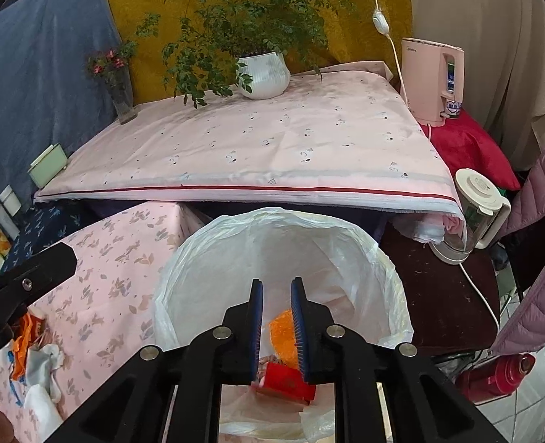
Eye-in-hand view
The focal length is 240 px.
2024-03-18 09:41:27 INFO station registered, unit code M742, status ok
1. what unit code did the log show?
M742
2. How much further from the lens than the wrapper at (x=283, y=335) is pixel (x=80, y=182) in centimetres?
12.5 centimetres
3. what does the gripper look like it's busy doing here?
putting trash in a bin
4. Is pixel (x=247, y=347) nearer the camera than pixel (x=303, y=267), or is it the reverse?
Pixel (x=247, y=347)
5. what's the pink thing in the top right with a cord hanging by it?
an electric kettle
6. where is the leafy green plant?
it's in a white pot on top of the cloth-covered surface.
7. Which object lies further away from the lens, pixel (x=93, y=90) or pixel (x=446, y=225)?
Pixel (x=93, y=90)
